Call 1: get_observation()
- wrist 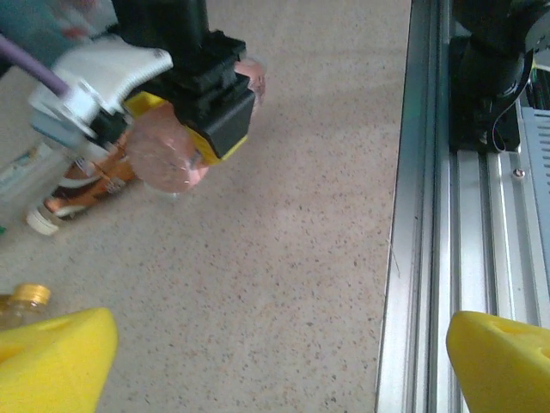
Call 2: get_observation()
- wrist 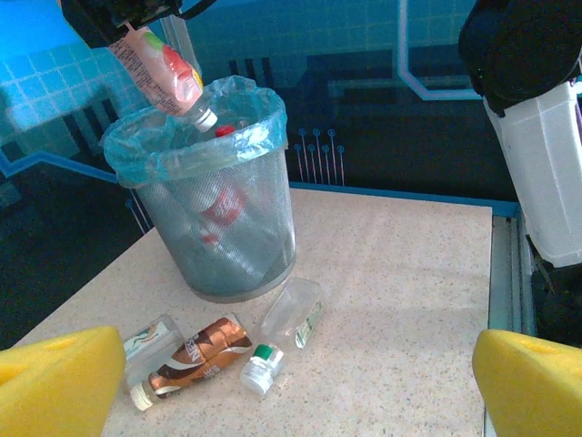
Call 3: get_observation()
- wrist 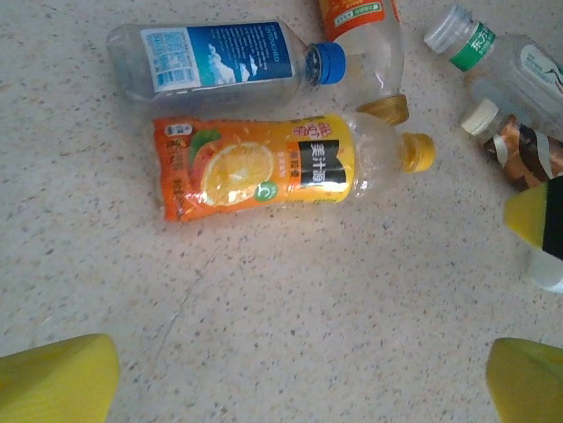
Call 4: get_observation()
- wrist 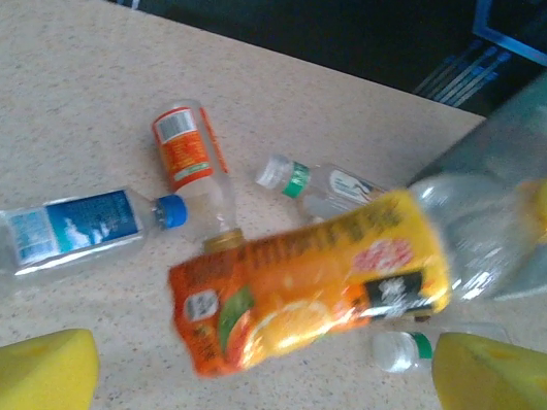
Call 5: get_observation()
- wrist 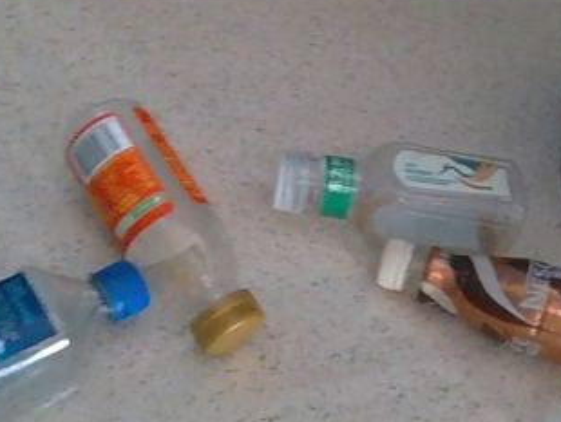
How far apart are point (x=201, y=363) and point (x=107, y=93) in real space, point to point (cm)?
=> Approx. 22.4 cm
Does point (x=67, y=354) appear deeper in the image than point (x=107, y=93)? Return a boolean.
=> False
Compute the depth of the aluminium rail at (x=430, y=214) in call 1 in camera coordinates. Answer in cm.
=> Approx. 34.4 cm
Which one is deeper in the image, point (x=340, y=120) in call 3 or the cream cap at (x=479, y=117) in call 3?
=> The cream cap at (x=479, y=117) in call 3
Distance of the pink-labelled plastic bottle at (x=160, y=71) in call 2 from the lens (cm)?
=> Approx. 38.3 cm
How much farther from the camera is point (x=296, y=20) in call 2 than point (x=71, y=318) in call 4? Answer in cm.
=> 37.1 cm
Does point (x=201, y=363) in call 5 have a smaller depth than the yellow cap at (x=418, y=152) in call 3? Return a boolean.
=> False
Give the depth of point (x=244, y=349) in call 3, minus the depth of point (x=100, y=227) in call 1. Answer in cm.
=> -13.4 cm
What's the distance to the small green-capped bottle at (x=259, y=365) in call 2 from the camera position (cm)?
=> Approx. 44.1 cm
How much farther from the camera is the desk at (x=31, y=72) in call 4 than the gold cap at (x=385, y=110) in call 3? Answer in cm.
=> 10.8 cm
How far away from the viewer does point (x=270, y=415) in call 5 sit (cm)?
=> Approx. 39.1 cm
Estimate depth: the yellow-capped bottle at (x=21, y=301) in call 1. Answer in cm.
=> Approx. 31.4 cm
